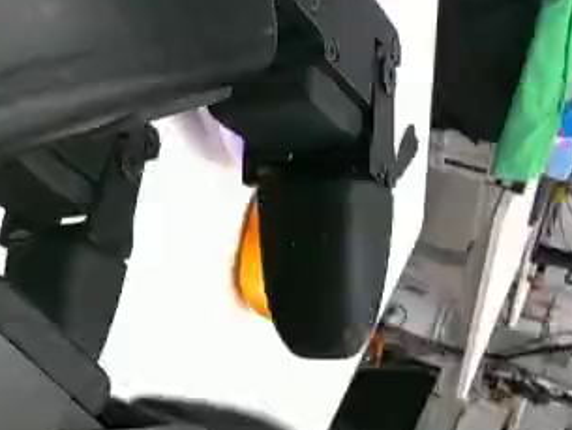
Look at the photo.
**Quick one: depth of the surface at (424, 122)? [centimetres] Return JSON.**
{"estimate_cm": 78.9}

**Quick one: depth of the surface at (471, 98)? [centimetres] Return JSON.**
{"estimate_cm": 104.4}

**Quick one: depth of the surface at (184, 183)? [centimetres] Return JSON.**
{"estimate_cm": 36.8}

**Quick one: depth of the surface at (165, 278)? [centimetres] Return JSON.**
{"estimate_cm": 37.6}

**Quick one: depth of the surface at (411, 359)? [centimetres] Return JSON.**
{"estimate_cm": 289.4}

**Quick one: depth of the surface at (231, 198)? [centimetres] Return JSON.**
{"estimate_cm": 41.9}

